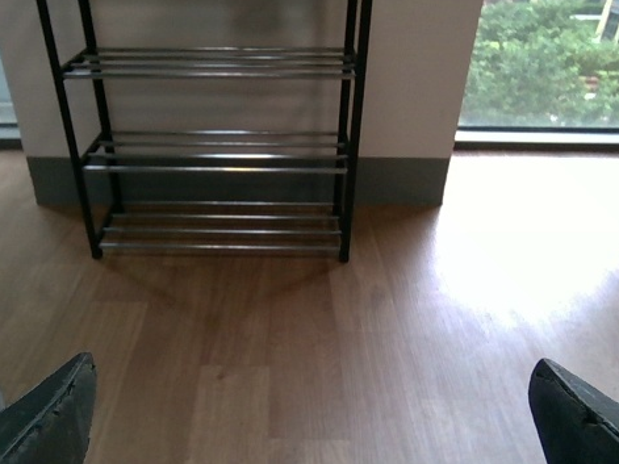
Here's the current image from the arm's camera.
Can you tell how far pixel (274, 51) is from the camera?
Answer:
Roughly 103.8 cm.
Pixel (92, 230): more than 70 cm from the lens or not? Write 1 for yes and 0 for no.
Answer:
1
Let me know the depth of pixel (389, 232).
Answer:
Roughly 116.6 cm.
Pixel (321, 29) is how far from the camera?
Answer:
Roughly 103.8 cm.
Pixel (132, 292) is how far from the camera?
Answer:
Roughly 93.8 cm.
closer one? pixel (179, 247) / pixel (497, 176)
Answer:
Pixel (179, 247).
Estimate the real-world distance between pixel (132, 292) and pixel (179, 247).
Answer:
Roughly 15.2 cm.
